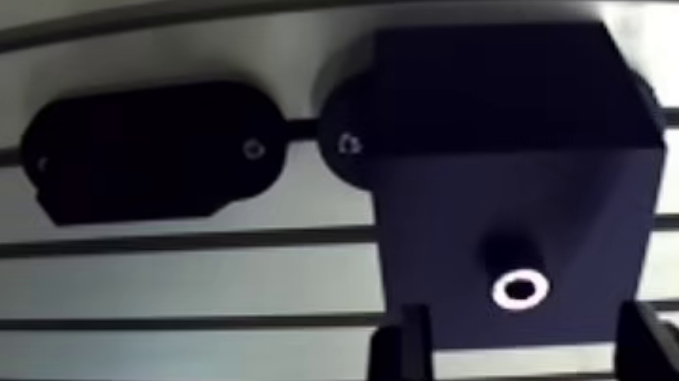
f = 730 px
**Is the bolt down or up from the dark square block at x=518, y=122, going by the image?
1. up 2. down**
2

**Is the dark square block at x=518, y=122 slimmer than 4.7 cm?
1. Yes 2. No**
2

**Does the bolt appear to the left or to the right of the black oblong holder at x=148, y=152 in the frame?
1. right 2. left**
1

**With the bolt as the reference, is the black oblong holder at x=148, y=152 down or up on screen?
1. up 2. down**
1

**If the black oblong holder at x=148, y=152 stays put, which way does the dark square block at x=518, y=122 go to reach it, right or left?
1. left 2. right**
1

